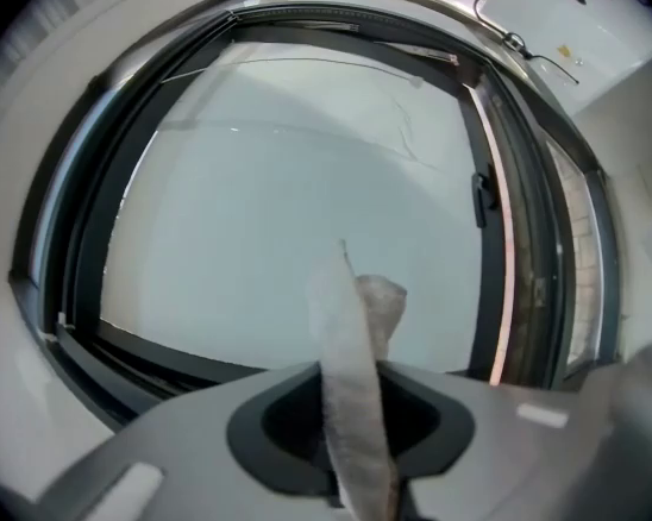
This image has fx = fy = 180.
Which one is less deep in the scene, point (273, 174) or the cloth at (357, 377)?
Closer: the cloth at (357, 377)
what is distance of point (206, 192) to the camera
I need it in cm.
It's roughly 23.9 cm from the lens.
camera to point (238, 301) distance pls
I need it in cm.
Estimated at 21.7 cm.
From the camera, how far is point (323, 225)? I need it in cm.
The depth is 24.9 cm.
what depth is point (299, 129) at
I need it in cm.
Close to 27.5 cm.
